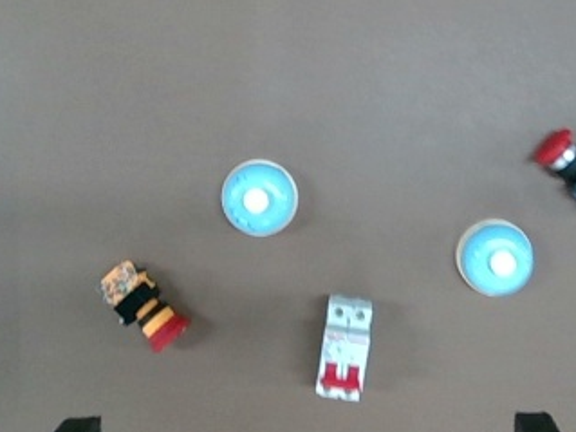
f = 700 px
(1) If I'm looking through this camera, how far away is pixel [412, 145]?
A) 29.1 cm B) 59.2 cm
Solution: B)
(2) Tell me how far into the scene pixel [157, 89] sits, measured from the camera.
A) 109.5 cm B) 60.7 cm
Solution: B)
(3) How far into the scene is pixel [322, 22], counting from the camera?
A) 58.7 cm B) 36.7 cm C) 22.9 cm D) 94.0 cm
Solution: A)
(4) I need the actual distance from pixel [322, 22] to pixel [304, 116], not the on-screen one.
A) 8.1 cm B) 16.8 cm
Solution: A)
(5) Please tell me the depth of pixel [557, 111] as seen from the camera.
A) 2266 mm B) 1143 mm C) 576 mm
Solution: C)
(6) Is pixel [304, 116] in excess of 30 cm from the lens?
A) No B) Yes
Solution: B)
